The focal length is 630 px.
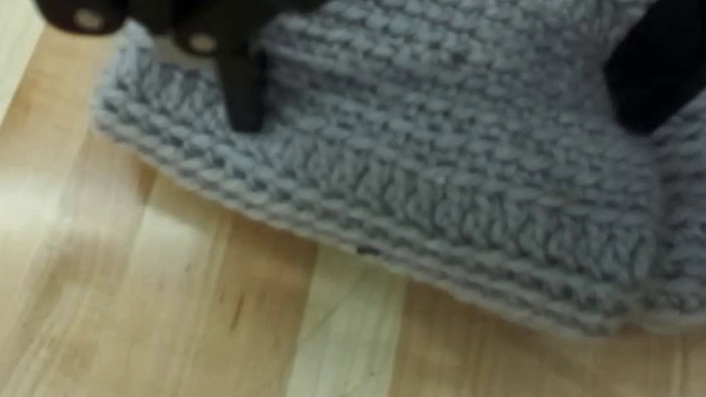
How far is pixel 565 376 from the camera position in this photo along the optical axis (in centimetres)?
16.1

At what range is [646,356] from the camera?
164 mm

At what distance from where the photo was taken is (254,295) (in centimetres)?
15.8

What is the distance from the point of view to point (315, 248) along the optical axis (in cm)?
16.3

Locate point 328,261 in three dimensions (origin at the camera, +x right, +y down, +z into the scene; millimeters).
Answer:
(-7, 16, 162)

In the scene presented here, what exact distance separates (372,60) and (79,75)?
0.268ft

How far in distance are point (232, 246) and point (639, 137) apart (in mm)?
104

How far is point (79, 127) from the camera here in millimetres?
166

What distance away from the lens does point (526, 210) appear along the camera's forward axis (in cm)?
15.1

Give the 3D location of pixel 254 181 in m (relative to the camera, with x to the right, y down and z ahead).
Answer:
(-0.024, -0.004, 0.149)

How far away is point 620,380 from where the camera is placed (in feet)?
0.531

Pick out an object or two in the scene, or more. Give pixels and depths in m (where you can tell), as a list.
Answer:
- grey knitted cloth (458, 162): 0.153 m
- wooden tabletop (156, 386)

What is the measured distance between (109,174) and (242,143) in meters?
0.040

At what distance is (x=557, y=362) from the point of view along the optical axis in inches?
6.36

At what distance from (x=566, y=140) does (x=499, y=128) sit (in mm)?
16
